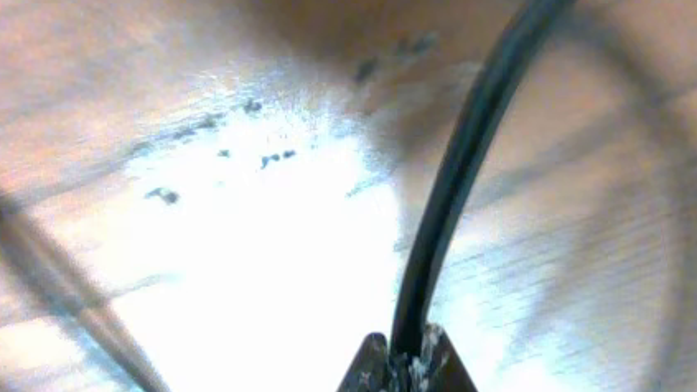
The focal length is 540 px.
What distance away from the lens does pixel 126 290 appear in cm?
14.0

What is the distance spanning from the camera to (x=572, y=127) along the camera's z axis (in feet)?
0.388

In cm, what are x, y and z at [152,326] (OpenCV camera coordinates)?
(-5.1, 3.4, 14.5)

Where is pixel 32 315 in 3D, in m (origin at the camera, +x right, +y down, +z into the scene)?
(-0.081, 0.031, 0.144)

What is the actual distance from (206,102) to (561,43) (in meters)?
0.077

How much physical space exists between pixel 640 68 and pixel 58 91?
12.5cm

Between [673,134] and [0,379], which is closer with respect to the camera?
[673,134]

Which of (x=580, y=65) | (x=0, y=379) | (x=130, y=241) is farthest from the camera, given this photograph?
(x=0, y=379)

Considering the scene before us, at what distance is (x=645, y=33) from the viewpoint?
109 millimetres

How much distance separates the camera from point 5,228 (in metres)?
0.133

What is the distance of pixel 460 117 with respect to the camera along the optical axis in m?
0.118

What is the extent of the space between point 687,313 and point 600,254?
0.116ft

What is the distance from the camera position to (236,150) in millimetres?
123

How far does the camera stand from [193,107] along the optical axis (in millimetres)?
118

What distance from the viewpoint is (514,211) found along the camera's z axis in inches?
5.04

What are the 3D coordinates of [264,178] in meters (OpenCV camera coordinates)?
(-0.019, -0.004, 0.126)

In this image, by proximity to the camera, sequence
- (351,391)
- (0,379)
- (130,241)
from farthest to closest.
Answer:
(0,379) > (130,241) > (351,391)

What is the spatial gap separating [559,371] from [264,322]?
85mm

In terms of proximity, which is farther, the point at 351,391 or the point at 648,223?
the point at 648,223

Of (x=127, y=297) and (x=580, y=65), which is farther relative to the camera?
(x=127, y=297)

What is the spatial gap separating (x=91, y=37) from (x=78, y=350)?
0.278 ft

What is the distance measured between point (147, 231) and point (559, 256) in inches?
4.03

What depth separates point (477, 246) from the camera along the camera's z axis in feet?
0.435
